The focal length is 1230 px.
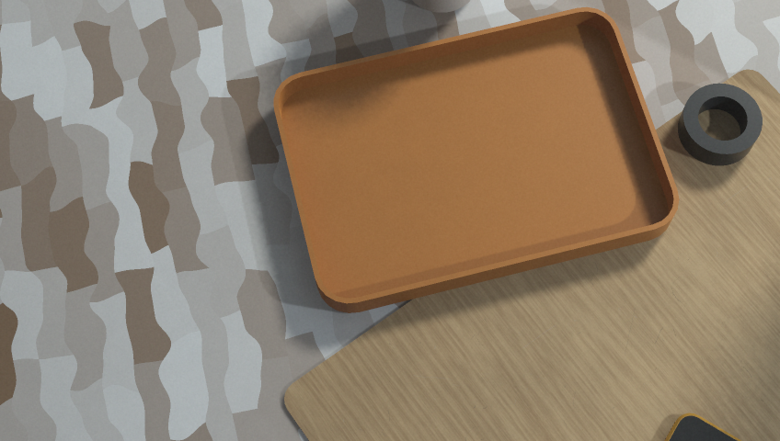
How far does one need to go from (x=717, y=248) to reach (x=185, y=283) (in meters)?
0.344

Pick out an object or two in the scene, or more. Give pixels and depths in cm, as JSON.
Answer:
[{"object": "tray", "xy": [472, 159], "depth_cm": 81.3}]

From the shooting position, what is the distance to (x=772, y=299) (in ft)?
2.552

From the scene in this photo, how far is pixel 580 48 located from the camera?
841 mm

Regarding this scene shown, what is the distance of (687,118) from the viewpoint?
2.635 ft

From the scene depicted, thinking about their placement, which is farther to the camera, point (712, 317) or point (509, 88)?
point (509, 88)

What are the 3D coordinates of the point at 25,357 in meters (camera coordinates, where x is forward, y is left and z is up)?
(0.777, 0.231, -0.087)

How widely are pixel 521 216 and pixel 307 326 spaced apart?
0.155m

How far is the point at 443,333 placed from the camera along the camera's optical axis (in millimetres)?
774

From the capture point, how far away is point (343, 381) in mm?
765

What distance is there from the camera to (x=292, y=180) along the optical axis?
0.791m

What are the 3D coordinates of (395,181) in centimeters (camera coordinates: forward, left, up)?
(80.9, -0.4, 2.6)

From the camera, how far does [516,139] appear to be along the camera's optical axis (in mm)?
818

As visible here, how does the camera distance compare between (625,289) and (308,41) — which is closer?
(625,289)

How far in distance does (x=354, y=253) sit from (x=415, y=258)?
3.9 centimetres

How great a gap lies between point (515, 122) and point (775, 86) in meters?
0.180

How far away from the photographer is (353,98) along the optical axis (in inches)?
32.73
